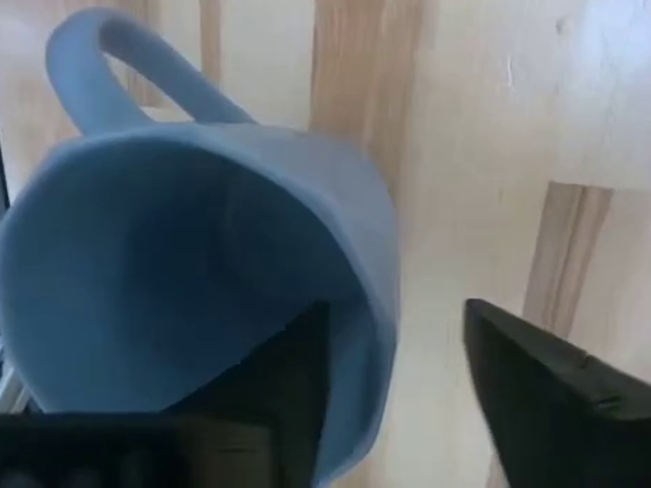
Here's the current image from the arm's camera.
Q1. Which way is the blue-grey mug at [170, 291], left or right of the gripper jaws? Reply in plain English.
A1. Confirmed: left.

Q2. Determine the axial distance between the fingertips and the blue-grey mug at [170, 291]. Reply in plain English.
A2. Roughly 0.9 inches.

